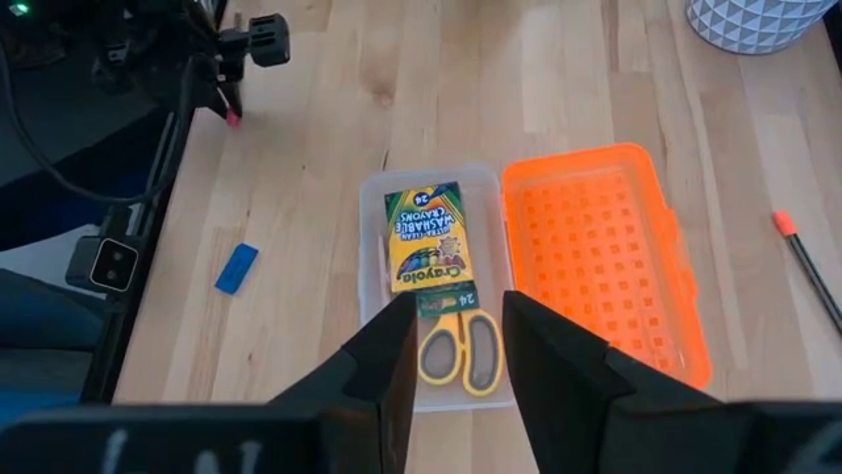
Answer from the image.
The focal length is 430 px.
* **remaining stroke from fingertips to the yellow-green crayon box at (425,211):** 27.5 cm.
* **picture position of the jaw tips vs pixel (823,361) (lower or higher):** Higher.
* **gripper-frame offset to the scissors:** Right: 3.0 cm, down: 15.3 cm, forward: 22.6 cm.
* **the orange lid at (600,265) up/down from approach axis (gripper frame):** Down: 10.5 cm.
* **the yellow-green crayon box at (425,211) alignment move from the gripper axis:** Left: 0.5 cm, down: 5.9 cm.
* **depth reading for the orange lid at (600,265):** 38.7 cm.
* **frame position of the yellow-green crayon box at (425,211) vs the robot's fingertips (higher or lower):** Higher.
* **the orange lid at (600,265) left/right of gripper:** Right.
